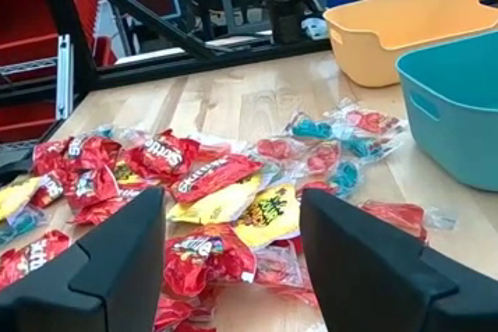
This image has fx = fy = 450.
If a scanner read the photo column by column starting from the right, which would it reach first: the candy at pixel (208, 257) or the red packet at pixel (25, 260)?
the candy

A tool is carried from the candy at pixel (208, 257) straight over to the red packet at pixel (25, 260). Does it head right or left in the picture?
left

